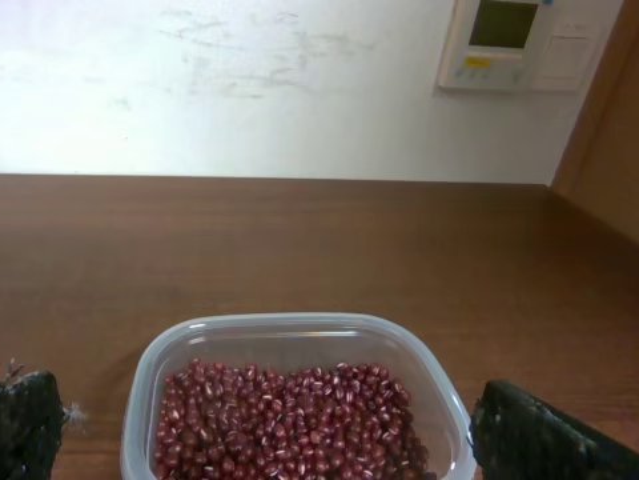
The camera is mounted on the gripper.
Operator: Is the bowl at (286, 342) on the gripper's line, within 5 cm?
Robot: no
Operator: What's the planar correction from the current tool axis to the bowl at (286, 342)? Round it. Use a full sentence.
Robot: The sideways and vertical offset from the gripper's axis to the bowl at (286, 342) is 1 cm right and 9 cm down.
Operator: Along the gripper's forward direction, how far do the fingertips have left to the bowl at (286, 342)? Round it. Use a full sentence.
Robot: Projected onto the approach axis, the distance from the fingertips to the bowl at (286, 342) comes to 14 cm.
